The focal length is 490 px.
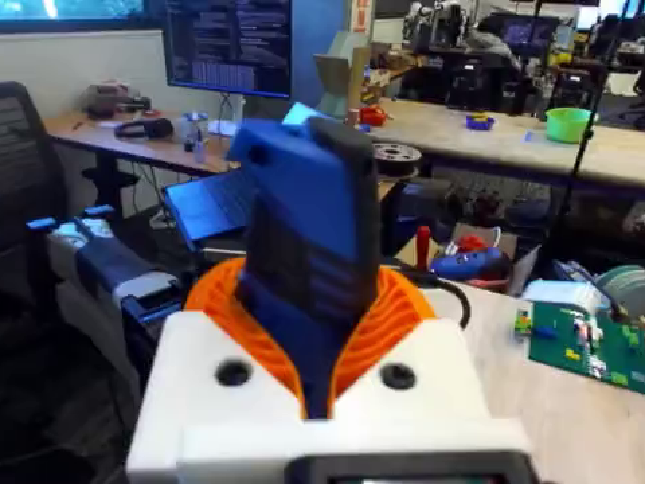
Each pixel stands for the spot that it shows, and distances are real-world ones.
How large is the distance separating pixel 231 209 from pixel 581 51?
5.46 m

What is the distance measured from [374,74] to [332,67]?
2.374ft

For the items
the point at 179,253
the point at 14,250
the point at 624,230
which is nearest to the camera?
the point at 14,250

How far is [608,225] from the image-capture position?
234.1 cm

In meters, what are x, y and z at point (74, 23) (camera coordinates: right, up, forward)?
(-1.171, 1.033, 2.251)

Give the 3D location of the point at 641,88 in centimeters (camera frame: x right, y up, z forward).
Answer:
(402.3, 195.0, 636.3)

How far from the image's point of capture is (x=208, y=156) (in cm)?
174.1

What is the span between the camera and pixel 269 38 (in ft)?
5.85

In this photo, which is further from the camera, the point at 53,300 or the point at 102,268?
the point at 53,300

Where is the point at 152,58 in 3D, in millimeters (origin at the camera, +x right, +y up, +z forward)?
(-967, 1044, 2736)

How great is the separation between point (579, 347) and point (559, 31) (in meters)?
5.28

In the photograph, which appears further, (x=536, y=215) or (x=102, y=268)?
(x=536, y=215)

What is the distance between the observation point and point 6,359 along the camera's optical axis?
1.84 meters

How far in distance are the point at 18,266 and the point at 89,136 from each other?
59.2 cm

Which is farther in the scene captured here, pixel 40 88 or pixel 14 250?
pixel 40 88

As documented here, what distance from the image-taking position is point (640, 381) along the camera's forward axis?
689 mm

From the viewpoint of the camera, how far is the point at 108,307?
0.45 meters

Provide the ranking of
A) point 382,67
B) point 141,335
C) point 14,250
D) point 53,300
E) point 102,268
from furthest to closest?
point 382,67 > point 14,250 > point 53,300 > point 102,268 > point 141,335

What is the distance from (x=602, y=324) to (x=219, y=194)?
0.84m

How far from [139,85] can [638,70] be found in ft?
21.09

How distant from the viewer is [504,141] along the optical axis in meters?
2.21

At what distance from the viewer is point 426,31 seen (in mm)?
4509

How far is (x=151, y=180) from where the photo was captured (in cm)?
287.7
